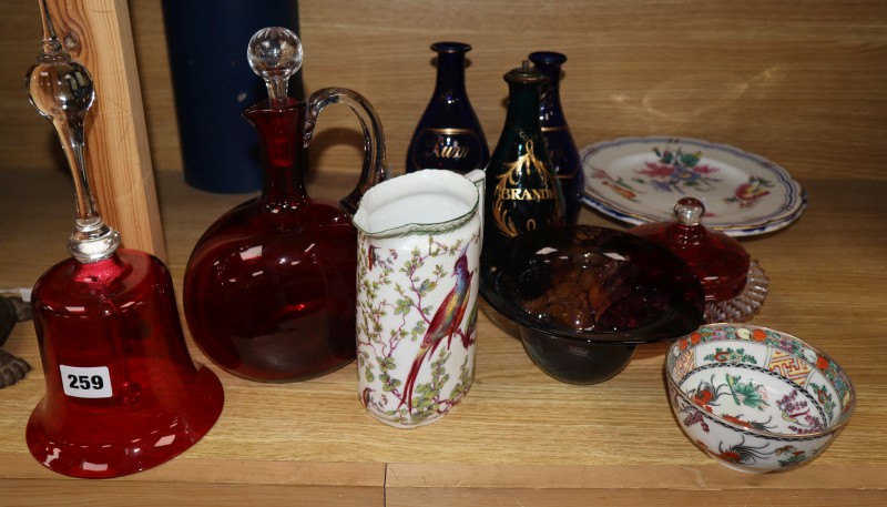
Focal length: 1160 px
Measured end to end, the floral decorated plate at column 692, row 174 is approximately 0.233 m.
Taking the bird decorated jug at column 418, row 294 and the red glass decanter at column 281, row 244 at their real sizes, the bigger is the red glass decanter.
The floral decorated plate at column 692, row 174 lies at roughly 1.235 m from the camera.
